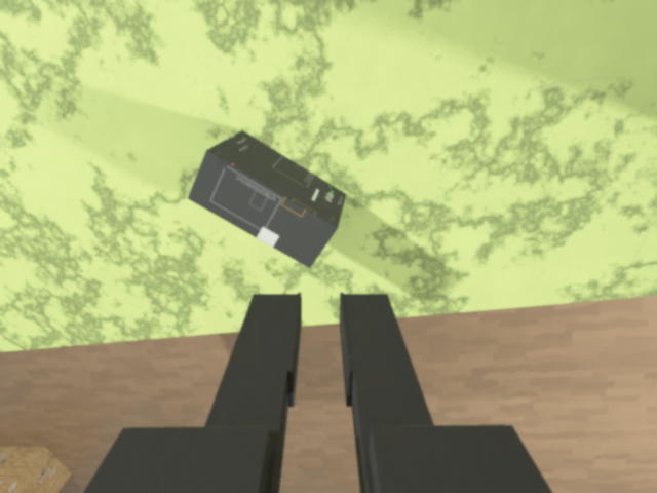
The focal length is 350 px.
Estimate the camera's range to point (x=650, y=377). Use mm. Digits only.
1144
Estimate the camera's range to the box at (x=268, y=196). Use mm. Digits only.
264
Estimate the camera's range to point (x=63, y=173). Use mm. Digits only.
368
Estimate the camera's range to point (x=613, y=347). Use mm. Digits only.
1107
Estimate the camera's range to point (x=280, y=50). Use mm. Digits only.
284
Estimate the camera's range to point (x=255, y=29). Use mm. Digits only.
279
